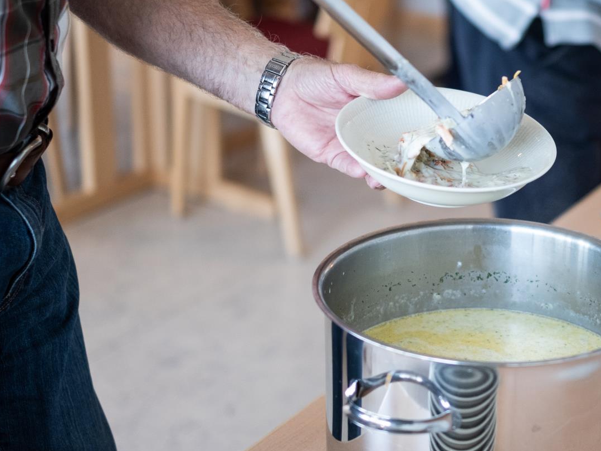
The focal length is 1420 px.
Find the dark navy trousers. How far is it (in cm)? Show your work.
Location: (555, 105)
Endpoints: (452, 8), (599, 184)
Apparent size = √((599 - 452)² + (184 - 8)²) = 229 px
Actual size ≈ 40.2 cm
Distance = focal length · actual size / apparent size = 1420 · 40.2 / 229 = 249.3 cm
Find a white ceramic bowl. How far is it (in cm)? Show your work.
Location: (414, 115)
Endpoints: (335, 127), (548, 169)
Apparent size = √((548 - 335)² + (169 - 127)²) = 217 px
Actual size ≈ 24.9 cm
Distance = focal length · actual size / apparent size = 1420 · 24.9 / 217 = 162.9 cm
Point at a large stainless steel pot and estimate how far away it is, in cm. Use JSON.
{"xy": [493, 402], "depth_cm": 130.0}
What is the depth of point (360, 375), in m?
1.318
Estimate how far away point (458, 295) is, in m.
1.582
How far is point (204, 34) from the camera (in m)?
1.711
